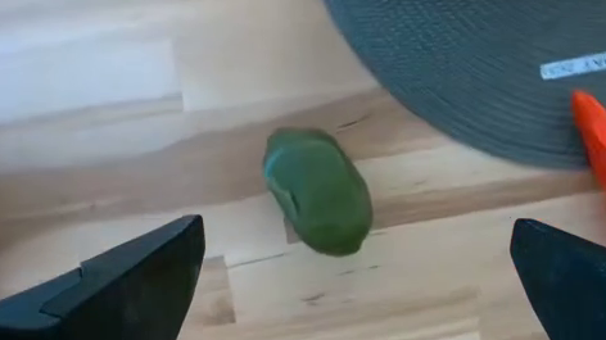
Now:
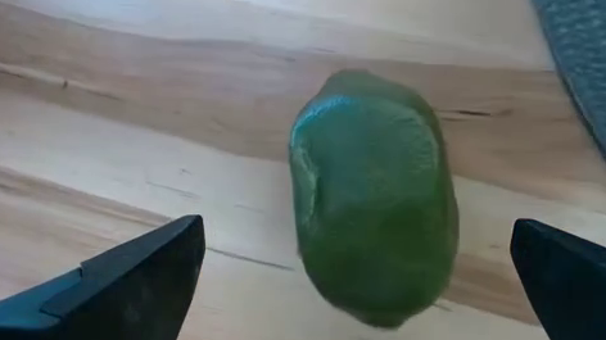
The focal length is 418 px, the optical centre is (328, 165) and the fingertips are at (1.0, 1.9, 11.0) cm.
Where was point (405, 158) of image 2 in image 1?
[326, 166]
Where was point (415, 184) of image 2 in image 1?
[337, 176]
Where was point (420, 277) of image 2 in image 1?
[359, 220]
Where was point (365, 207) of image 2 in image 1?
[319, 198]
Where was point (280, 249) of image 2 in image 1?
[279, 244]
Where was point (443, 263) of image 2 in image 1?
[367, 209]
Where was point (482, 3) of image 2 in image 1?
[328, 63]
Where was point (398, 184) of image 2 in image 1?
[329, 179]
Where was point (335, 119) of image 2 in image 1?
[285, 161]
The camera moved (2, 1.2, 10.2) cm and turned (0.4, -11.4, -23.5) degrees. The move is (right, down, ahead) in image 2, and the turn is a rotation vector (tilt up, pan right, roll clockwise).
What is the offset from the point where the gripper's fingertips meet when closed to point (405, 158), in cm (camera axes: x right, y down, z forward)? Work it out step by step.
Same point in image 1: (326, 166)
Lens distortion: small
Without the rotation = (326, 166) rotated by (-0.4, 11.4, 23.5) degrees = (407, 185)
Disparity in y = 185 − 158 = 27 px
Pixels from centre = 185 − 165 = 20 px
Depth = (focal length × move down − pixels from centre × move ahead) ÷ disparity = (418 × 1.2 − 20 × 10.2) ÷ 27 = (501.6 − 204) ÷ 27 = 297.6 ÷ 27 = 11.0 cm
Right of the camera = (x − centre x) × depth ÷ focal length = (405 − 328) × 11.0 ÷ 418 = 2.0 cm
Down from the camera = (y − centre y) × depth ÷ focal length = (158 − 165) × 11.0 ÷ 418 = -0.2 cm
From the fingertips = (right, down, depth) − fingertips = (2.0, -0.2, 11.0) − (1.0, 1.9, 11.0) = (1.0, -2.1, 0.0) cm
Between the fingers? no
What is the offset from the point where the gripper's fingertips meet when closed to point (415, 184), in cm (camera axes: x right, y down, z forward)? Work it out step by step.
Same point in image 1: (337, 176)
Lens distortion: small
Without the rotation = (337, 176) rotated by (-0.4, 11.4, 23.5) degrees = (413, 199)
Disparity in y = 199 − 184 = 15 px
Pixels from centre = 199 − 165 = 34 px
Depth = (focal length × move down − pixels from centre × move ahead) ÷ disparity = (418 × 1.2 − 34 × 10.2) ÷ 15 = (501.6 − 346.8) ÷ 15 = 154.8 ÷ 15 = 10.3 cm
Right of the camera = (x − centre x) × depth ÷ focal length = (415 − 328) × 10.3 ÷ 418 = 2.1 cm
Down from the camera = (y − centre y) × depth ÷ focal length = (184 − 165) × 10.3 ÷ 418 = 0.5 cm
From the fingertips = (right, down, depth) − fingertips = (2.1, 0.5, 10.3) − (1.0, 1.9, 11.0) = (1.1, -1.4, -0.7) cm
Between the fingers? maybe
